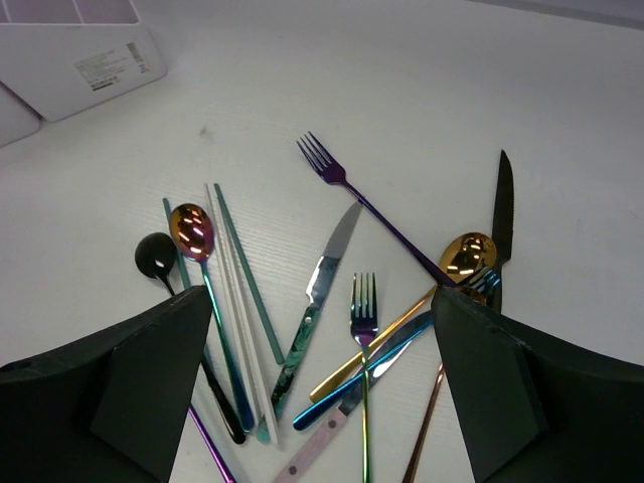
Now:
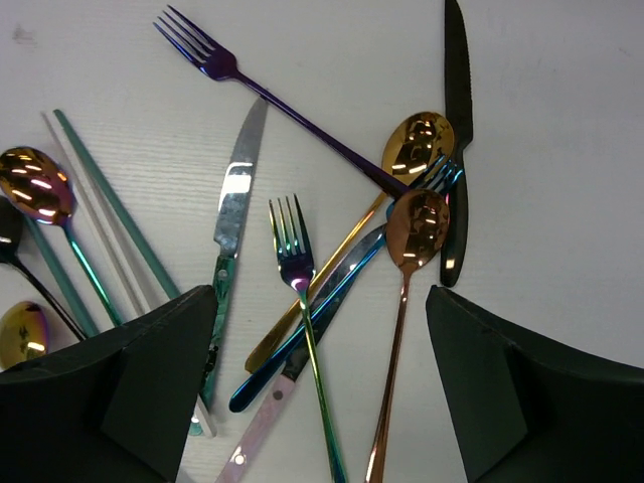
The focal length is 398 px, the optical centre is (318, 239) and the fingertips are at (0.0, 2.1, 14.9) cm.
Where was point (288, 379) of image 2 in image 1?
[342, 413]
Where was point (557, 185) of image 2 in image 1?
[575, 306]
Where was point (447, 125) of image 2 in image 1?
[492, 244]
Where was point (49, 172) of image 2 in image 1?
[205, 225]
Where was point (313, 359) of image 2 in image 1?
[364, 401]
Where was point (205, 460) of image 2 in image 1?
[264, 466]
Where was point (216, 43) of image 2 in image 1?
[334, 160]
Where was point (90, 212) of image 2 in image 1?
[221, 256]
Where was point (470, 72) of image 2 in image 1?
[513, 211]
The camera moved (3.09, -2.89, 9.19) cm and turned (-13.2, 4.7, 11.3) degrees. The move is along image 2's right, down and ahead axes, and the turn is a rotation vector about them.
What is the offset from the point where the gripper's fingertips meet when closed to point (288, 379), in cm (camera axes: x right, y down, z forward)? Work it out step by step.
Match in image 1: (342, 413)
Lens distortion: small
With the camera's turn undone = (342, 413) rotated by (13.2, -4.7, -11.3) degrees = (331, 308)
Shift in y = 308 - 379 = -71 px
Pixels from centre = 308 - 239 = 69 px
Depth = (focal length × move down - pixels from centre × move ahead) / shift = (398 × (-2.89) - 69 × 9.19) / (-71) = (-1150.22 - 634.11) / (-71) = -1784.33 / (-71) = 25.1 cm
Right of the camera = (x - centre x) × depth / focal length = (288 - 318) × 25.1 / 398 = -1.9 cm
Down from the camera = (y - centre y) × depth / focal length = (379 - 239) × 25.1 / 398 = 8.8 cm
Offset = (right, down, depth) - fingertips = (-1.9, 8.8, 25.1) - (0.0, 2.1, 14.9) = (-1.9, 6.7, 10.2) cm
Between the fingers? no
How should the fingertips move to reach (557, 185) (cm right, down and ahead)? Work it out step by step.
Match in image 1: (575, 306)
Lens distortion: small
With the camera's turn undone = (575, 306) rotated by (13.2, -4.7, -11.3) degrees = (530, 167)
Shift in x = 530 - 557 = -27 px
Pixels from centre = 530 - 318 = 212 px
Depth = (focal length × move right - pixels from centre × move ahead) / shift = (398 × 3.09 - 212 × 9.19) / (-27) = (1229.82 - 1948.28) / (-27) = -718.46 / (-27) = 26.6 cm
Right of the camera ≈ 16.2 cm
Down from the camera ≈ -3.7 cm
Offset = (right, down, depth) - fingertips = (16.2, -3.7, 26.6) - (0.0, 2.1, 14.9) = (16.2, -5.8, 11.7) cm
Between the fingers? no
